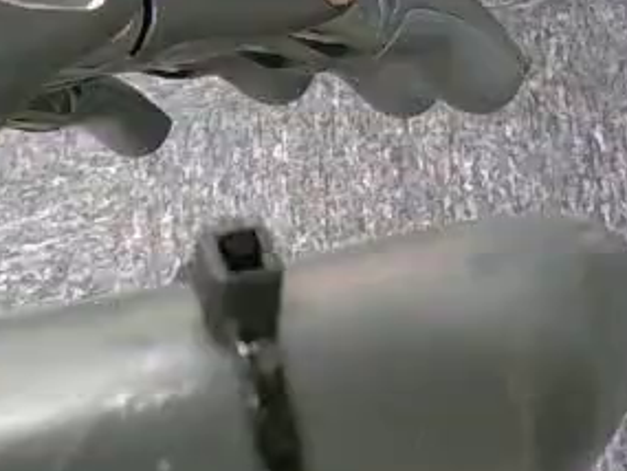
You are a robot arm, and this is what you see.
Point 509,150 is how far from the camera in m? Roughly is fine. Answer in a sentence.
Point 509,150 has a depth from the camera of 0.64 m.
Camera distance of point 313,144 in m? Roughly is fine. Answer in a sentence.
The distance from the camera to point 313,144 is 0.71 m.
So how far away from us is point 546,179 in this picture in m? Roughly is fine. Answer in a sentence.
The distance between the camera and point 546,179 comes out to 0.62 m.
